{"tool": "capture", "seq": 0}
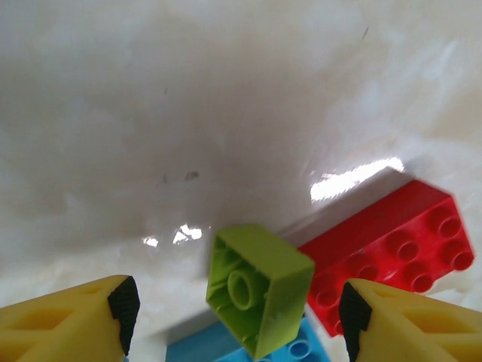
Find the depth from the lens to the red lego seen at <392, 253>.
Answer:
approx. 4.1in
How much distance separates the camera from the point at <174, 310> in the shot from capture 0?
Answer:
approx. 5.0in
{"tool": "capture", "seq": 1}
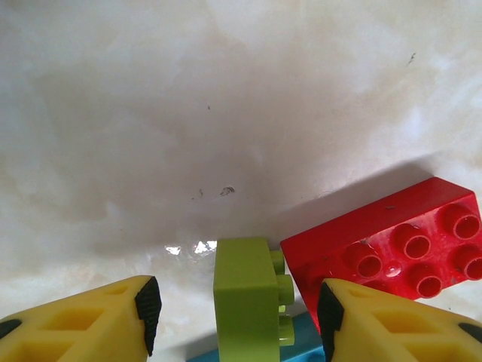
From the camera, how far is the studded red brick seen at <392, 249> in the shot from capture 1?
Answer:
approx. 3.9in
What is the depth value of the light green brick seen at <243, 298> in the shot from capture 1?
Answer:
approx. 3.4in
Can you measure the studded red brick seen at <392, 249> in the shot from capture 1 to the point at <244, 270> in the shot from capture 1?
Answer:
approx. 2.0in
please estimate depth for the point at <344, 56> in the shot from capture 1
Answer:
approx. 3.9in
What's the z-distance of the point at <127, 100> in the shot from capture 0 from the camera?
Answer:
approx. 3.9in
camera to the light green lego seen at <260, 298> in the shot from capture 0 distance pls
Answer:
approx. 3.8in
